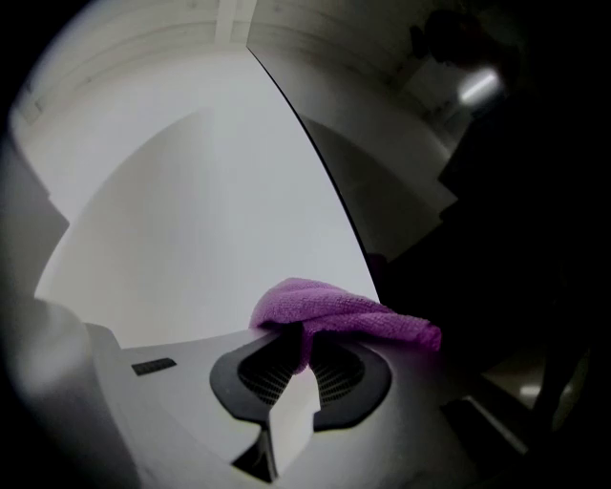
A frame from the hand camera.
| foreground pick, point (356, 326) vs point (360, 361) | point (360, 361) |
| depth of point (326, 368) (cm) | 7.9 |
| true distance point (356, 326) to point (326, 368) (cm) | 3.7 |
